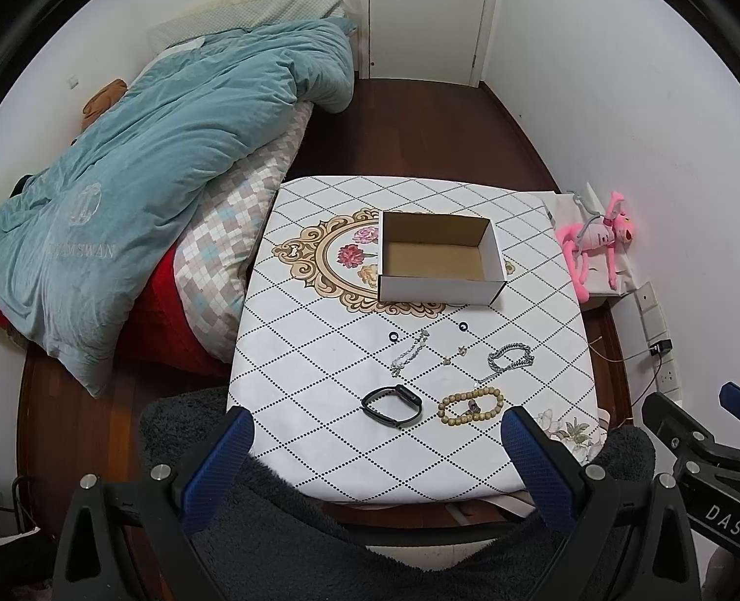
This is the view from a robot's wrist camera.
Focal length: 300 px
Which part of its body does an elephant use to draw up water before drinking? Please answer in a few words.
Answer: Its trunk
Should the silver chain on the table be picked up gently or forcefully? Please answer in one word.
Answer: Gently
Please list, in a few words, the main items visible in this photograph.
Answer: Bed, table, open box, bracelets, rings, pink toy
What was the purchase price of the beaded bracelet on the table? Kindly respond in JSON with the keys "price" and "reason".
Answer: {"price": null, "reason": "The purchase price cannot be determined from a photograph."}
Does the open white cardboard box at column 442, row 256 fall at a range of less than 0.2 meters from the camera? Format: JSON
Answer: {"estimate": false}
